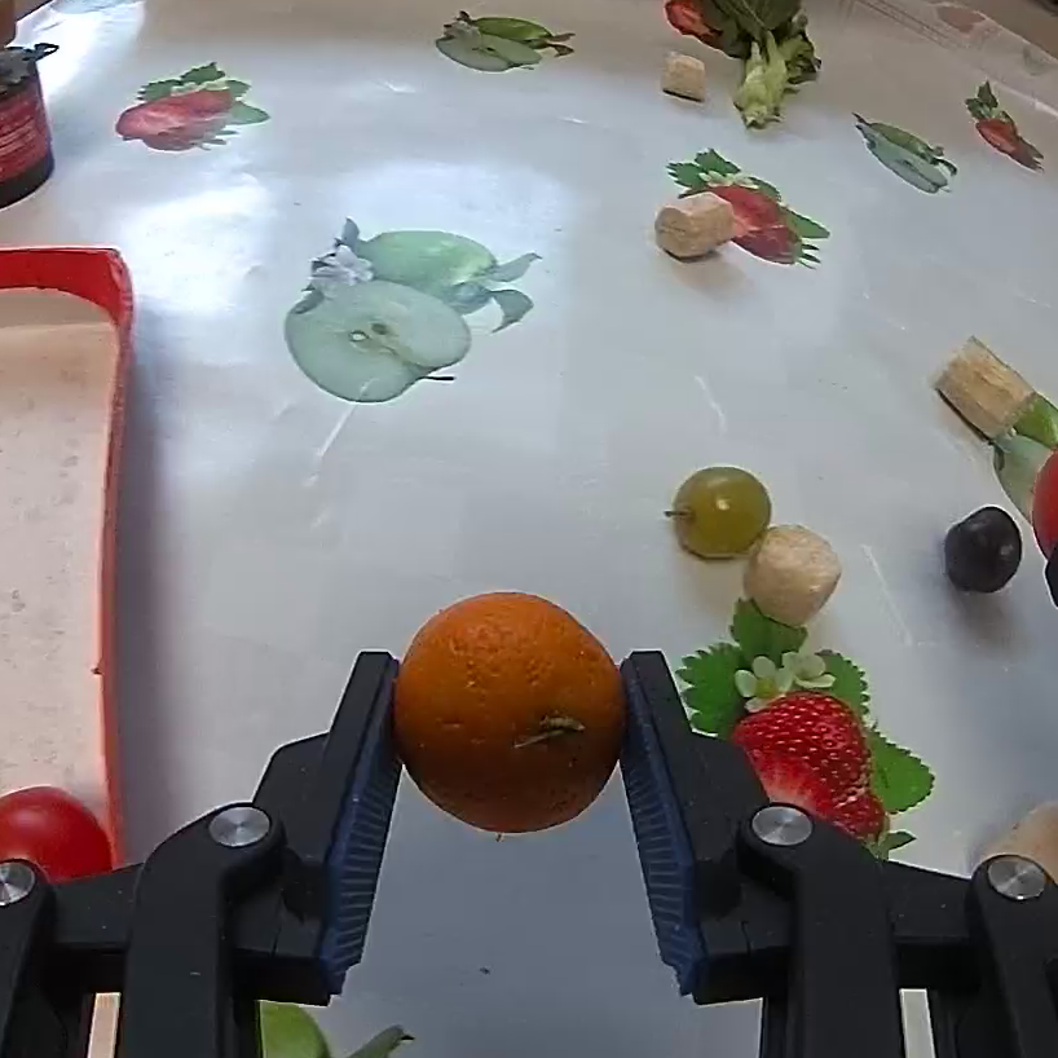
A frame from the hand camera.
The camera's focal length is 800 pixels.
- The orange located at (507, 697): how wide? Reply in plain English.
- Somewhere near 3.2 cm.
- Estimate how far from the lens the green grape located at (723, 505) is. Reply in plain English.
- Roughly 21.0 cm.
